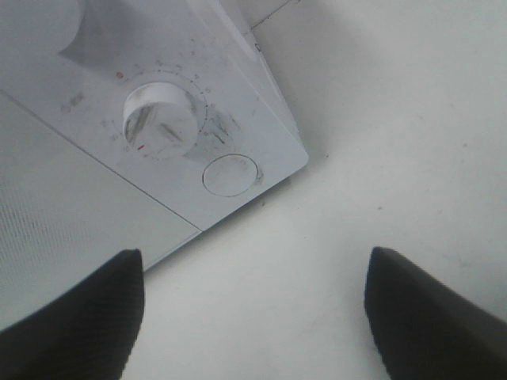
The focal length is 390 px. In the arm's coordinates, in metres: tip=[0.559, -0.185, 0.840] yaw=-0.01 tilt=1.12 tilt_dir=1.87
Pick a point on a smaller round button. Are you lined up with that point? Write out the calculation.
Smaller round button: at (230, 176)
Where the gripper would land, going straight down: (368, 354)
Offset right in the image ≈ -0.055 m
Offset up in the image ≈ 0.104 m
Image right, in the arm's axes = (cos(yaw), sin(yaw)) = (cos(-0.01), sin(-0.01)) = (1.000, -0.010)
Image up, in the arm's axes = (-sin(yaw), cos(yaw)) = (0.010, 1.000)
Move = offset right × image right + offset up × image up = -0.055 × (1.000, -0.010) + 0.104 × (0.010, 1.000) = (-0.054, 0.105) m
New position = tip + move = (0.559, -0.185) + (-0.054, 0.105) = (0.505, -0.080) m
Length of the move = √((-0.054)² + 0.105²) = 0.118 m
Lined up (within 0.02 m)? 0.118 ≥ 0.02, so no
